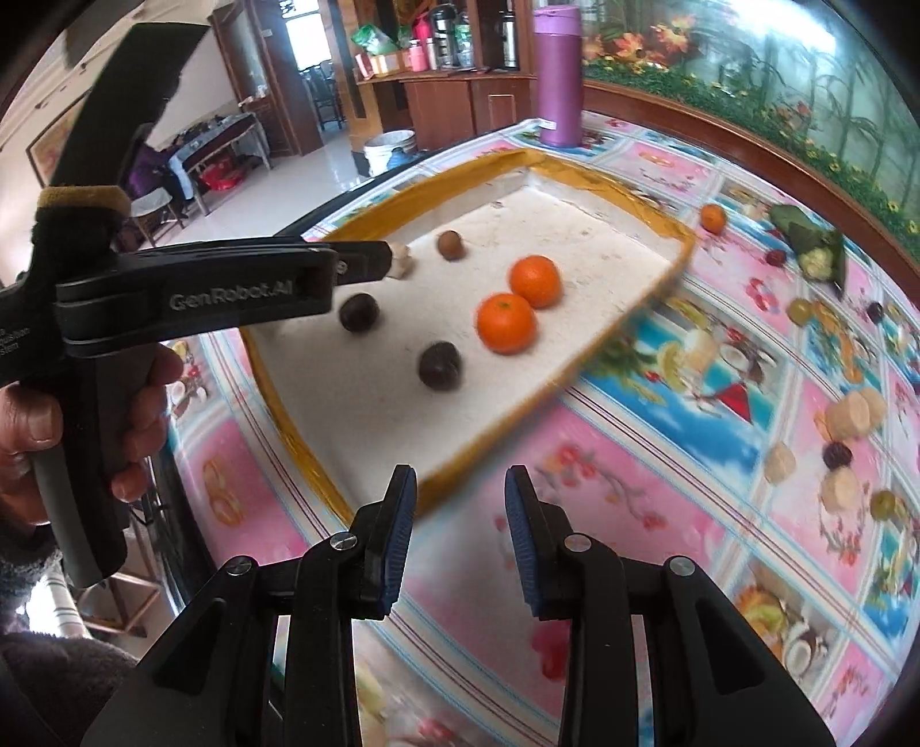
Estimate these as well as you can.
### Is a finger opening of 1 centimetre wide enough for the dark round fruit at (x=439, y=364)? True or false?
False

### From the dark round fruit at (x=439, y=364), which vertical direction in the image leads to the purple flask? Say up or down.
Up

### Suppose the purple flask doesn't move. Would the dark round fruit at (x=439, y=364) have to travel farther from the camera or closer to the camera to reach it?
Farther

